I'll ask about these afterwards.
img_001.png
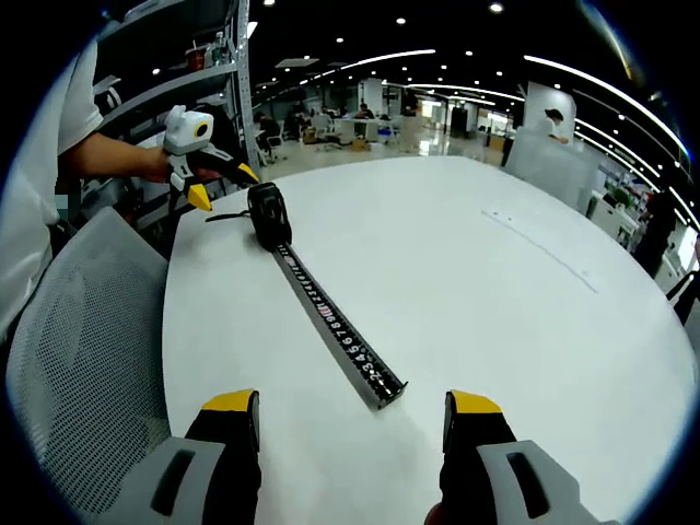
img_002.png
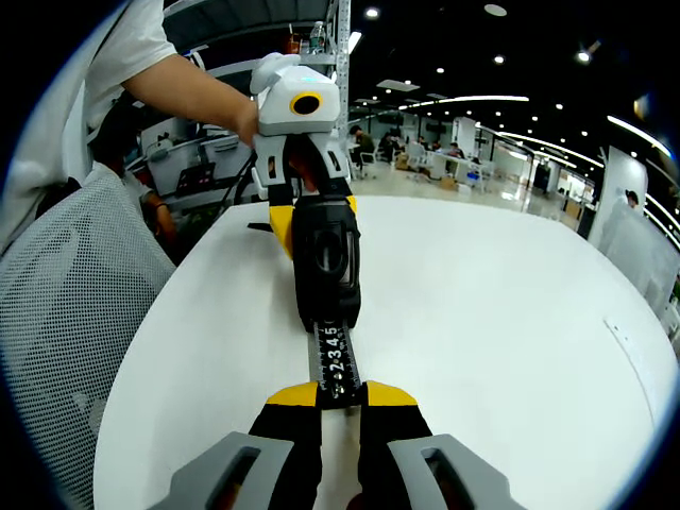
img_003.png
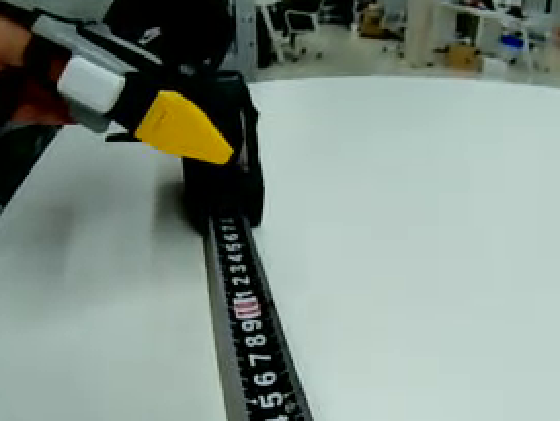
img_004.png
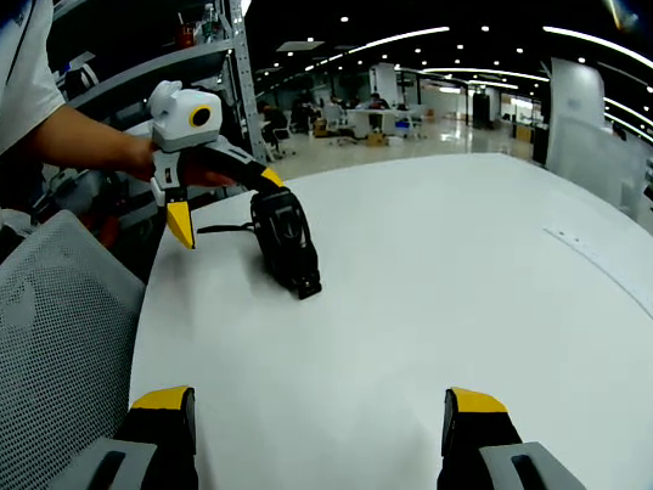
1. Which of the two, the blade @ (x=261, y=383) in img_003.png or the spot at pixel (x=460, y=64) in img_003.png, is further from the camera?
the spot at pixel (x=460, y=64) in img_003.png
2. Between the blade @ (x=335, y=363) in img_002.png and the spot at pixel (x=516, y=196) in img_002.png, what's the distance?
216.7 in
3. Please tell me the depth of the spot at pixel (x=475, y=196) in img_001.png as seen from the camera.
18.4 in
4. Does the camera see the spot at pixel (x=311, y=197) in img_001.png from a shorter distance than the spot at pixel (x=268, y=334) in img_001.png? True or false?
false
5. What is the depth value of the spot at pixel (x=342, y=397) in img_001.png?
6.2 in
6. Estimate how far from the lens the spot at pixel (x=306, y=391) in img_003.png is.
6.4 in
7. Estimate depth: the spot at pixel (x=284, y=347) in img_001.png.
7.8 in
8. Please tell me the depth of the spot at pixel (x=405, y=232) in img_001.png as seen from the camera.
13.7 in
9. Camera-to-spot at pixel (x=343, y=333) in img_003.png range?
7.5 in
